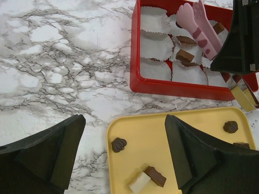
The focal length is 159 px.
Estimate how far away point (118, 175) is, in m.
0.27
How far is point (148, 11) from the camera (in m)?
0.36
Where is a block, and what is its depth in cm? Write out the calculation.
Location: (155, 176)
Endpoints: (146, 168), (164, 184)
Size in pixels = sqrt((164 - 146)**2 + (184 - 168)**2) = 24 px
Physical size ~ 3.8 cm
Distance = focal length * physical size / size in pixels = 159 * 3.8 / 24 = 25.2 cm
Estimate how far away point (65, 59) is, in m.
0.31
